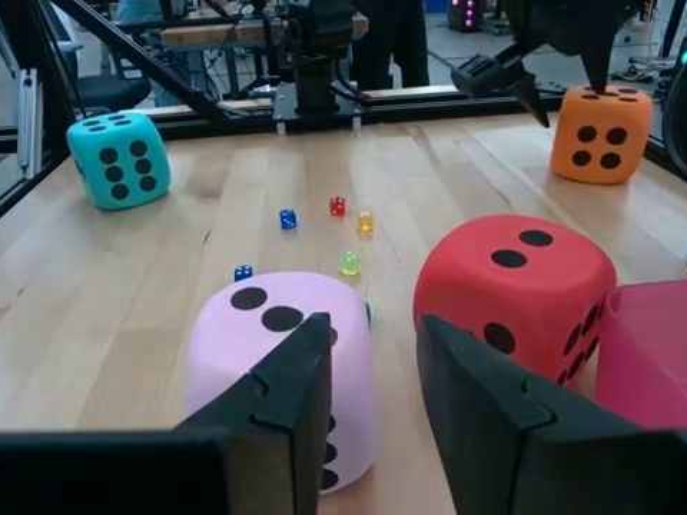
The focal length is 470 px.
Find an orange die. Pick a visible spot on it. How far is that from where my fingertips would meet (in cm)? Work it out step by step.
Where the fingertips would meet: pixel (380, 334), depth ≈ 10.9 cm
Orange die: pixel (603, 120), depth ≈ 44.9 cm
Forward = object depth − fingertip depth = 44.9 − 10.9 = 34.0 cm
Right of the fingertips ≈ 24.9 cm
Down from the fingertips ≈ -14.8 cm
Straight-line distance = √(forward² + right² + down²) = √(34.0² + 24.9² + (-14.8)²) = 44.7 cm
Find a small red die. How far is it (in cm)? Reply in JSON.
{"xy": [335, 205], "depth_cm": 44.5}
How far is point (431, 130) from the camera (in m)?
0.639
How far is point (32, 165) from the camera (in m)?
0.575
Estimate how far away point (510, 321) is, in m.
0.213
